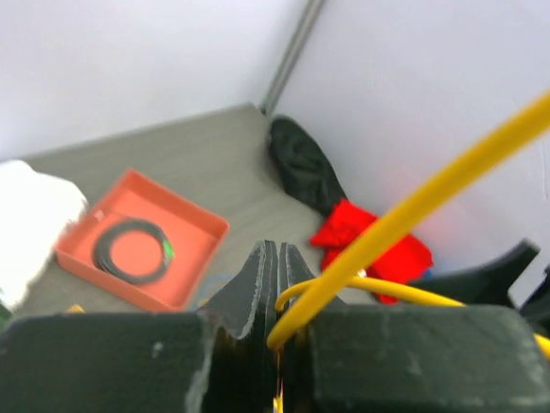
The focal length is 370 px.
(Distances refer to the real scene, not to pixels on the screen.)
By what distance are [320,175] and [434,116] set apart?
260mm

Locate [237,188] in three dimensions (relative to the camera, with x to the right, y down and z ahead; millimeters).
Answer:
(-79, -39, 787)

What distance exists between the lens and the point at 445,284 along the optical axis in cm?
34.8

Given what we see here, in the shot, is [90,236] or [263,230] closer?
[90,236]

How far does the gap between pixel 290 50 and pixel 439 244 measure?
0.56 m

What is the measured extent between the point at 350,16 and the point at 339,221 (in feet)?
1.39

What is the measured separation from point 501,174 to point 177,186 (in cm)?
60.7

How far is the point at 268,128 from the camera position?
940 mm

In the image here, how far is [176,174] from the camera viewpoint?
74.9 centimetres

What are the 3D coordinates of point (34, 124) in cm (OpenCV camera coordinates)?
(-39.6, -13.5, 61.5)

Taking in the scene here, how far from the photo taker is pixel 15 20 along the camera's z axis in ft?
1.57

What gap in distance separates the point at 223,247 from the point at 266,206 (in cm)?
14.4

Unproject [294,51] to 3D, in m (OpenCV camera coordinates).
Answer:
(0.047, -0.364, 0.867)

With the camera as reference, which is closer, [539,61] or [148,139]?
[539,61]

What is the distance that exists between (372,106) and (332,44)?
6.49 inches

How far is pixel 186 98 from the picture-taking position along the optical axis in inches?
31.55

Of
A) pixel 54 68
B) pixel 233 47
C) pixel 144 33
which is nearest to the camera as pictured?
pixel 54 68

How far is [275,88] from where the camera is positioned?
37.45 inches

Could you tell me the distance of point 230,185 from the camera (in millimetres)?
785

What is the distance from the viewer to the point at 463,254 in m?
0.76

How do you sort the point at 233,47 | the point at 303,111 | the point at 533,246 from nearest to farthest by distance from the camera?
the point at 533,246 < the point at 233,47 < the point at 303,111

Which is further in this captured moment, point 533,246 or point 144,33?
point 144,33

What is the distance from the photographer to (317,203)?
2.693 ft
